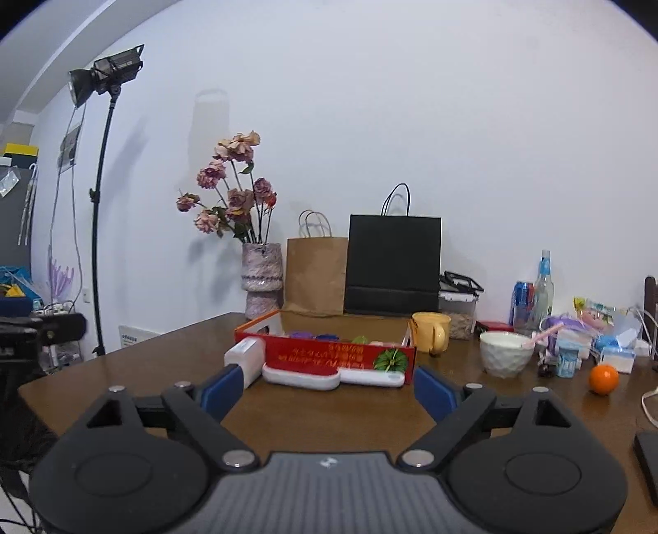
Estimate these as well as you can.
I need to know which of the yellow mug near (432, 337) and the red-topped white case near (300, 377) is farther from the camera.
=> The yellow mug.
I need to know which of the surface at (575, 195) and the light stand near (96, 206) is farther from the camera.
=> The light stand near (96, 206).
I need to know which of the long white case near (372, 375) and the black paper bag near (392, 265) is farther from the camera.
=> The black paper bag.
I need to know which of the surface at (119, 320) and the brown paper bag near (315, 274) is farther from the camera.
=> The surface at (119, 320).
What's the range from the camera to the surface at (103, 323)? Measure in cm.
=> 137.9 centimetres.
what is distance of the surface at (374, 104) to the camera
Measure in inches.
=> 33.8 inches.
